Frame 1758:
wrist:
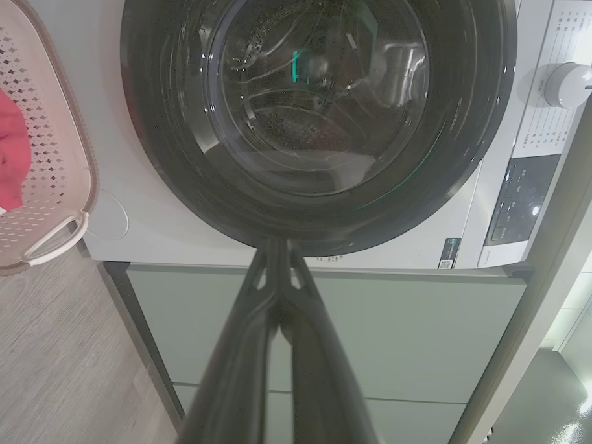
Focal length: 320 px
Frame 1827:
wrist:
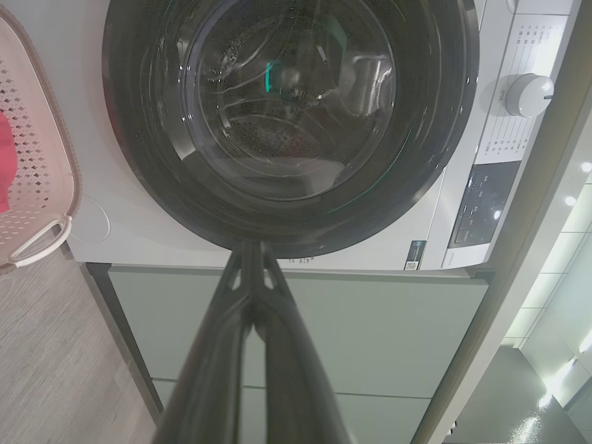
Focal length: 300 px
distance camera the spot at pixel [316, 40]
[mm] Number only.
439

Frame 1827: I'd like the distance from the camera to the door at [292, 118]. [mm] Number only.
489

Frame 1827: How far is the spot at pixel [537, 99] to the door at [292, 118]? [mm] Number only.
338

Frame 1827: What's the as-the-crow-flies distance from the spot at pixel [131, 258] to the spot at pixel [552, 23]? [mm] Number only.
780

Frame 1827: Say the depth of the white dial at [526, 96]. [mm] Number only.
439

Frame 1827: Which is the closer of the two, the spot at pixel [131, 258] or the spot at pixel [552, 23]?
spot at pixel [552, 23]

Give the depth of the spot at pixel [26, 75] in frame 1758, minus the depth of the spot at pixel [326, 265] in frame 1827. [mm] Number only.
-175

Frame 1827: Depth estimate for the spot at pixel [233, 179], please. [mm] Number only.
521

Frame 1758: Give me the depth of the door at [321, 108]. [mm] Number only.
486

